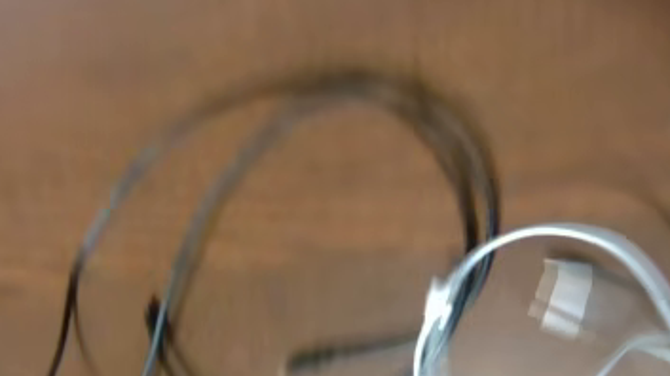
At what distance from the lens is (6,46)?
1.599 ft

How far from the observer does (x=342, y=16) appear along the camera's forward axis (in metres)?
0.36

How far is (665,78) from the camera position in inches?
10.92

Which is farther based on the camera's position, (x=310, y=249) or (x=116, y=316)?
(x=116, y=316)

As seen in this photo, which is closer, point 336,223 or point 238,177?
point 336,223

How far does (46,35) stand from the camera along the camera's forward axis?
0.47 meters

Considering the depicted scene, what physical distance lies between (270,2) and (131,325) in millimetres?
224

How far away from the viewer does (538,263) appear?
0.30m

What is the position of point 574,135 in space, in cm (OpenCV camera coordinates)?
(11.8, -2.6, 29.5)

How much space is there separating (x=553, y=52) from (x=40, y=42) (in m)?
0.36

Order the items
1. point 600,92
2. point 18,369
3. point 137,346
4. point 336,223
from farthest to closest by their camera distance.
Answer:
point 18,369 → point 137,346 → point 336,223 → point 600,92

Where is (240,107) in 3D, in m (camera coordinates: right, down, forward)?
(-0.056, -0.048, 0.388)

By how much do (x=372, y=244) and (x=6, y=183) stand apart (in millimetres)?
294

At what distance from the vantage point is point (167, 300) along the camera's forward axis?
1.322ft

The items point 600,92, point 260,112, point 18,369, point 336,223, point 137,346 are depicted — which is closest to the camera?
point 600,92

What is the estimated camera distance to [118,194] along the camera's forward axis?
0.43 metres

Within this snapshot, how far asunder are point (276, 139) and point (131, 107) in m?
0.11

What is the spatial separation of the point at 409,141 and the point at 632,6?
5.06 inches

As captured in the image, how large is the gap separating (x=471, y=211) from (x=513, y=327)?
0.06 m

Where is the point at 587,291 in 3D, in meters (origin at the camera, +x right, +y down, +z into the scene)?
(0.123, 0.050, 0.285)

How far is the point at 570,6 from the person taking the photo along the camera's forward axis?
0.30m

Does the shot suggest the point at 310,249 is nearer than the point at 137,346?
Yes

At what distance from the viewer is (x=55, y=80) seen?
0.46 m
